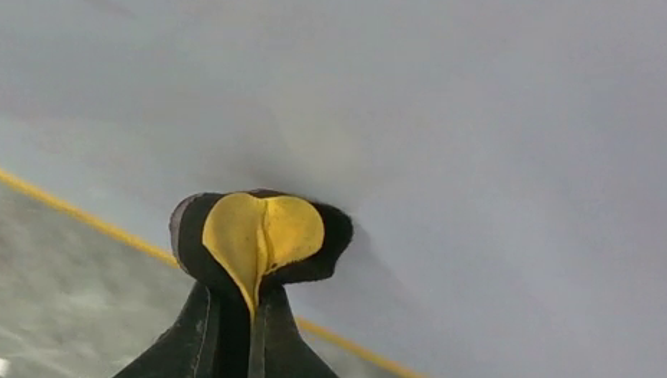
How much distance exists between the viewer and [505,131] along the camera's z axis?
0.794ft

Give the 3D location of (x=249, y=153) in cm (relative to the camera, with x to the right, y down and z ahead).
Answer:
(-3.3, -1.4, 23.9)

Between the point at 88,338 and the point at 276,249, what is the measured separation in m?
0.150

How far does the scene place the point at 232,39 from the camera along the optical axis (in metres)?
0.236

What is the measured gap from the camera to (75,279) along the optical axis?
240mm

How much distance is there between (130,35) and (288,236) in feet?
0.461

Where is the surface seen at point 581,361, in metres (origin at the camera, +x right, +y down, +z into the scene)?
(0.096, 0.067, 0.250)

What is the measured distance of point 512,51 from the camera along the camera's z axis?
240 mm

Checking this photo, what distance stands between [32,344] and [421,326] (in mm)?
158

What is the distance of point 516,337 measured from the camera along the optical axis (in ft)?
0.814

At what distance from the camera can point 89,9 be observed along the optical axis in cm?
23.3

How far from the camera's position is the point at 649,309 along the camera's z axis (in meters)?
0.249

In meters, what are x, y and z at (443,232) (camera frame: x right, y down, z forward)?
(0.041, 0.017, 0.244)

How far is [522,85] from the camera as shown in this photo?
0.241 metres

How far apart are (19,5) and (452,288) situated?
7.85 inches

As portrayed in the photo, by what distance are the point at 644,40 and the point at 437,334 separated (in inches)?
5.20

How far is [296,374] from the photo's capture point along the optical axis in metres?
0.087

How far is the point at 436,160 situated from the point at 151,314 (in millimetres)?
127
